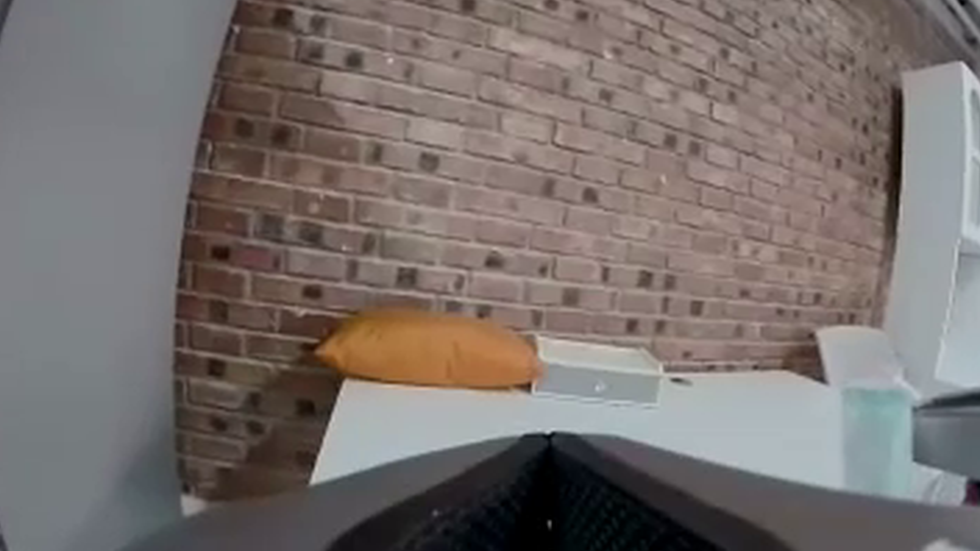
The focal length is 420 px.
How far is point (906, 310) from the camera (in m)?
1.33
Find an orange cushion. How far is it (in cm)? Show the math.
Pixel: (388, 346)
Edge pixels: (325, 340), (536, 357)
Size in pixels = √((536 − 325)² + (357 − 340)²) = 212 px
True size ≈ 35.5 cm
Depth = focal length × true size ÷ size in pixels = 420 × 35.5 ÷ 212 = 70.3 cm
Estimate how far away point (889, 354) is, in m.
1.28
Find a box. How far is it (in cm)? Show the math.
Pixel: (574, 371)
Edge pixels: (543, 366), (660, 380)
Size in pixels = √((660 − 543)² + (380 − 366)²) = 118 px
True size ≈ 22.7 cm
Depth = focal length × true size ÷ size in pixels = 420 × 22.7 ÷ 118 = 80.8 cm
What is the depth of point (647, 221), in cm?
102.6
